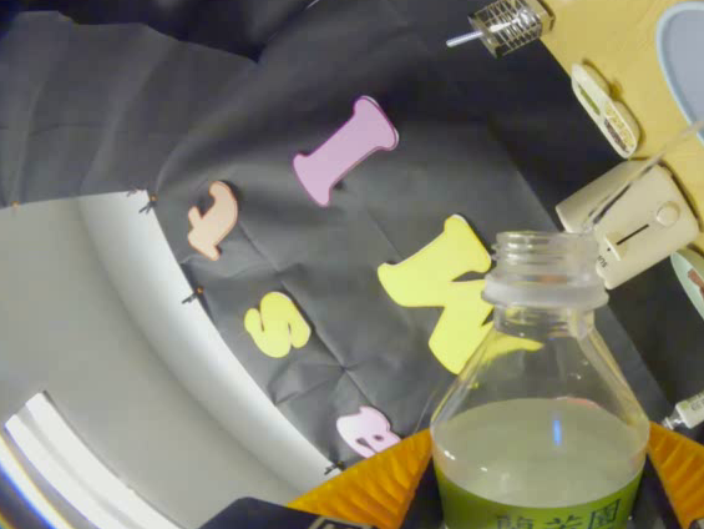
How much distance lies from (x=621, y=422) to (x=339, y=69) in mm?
963

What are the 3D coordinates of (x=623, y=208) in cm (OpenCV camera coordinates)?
(31.4, -7.8, 39.0)

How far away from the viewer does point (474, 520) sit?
0.085 meters

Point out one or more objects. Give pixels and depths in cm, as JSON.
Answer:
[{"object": "open bottle", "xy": [538, 449], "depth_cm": 7.8}]

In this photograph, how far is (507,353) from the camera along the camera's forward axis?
9.4 centimetres

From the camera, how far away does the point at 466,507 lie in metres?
0.086

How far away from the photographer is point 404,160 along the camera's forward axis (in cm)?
83.9

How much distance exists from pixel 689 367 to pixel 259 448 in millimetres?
1716

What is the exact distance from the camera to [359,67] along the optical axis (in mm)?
823

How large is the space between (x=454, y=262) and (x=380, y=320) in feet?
0.897

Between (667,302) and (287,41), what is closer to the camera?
(667,302)

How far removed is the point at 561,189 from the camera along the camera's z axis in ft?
2.216

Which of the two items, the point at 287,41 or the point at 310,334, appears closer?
the point at 287,41

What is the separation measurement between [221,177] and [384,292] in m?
0.653

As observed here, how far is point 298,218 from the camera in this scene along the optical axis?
105.4 cm

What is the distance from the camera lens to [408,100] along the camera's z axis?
31.04 inches

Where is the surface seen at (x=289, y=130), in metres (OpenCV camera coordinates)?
(-0.190, -0.375, 0.980)

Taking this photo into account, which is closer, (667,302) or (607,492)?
(607,492)
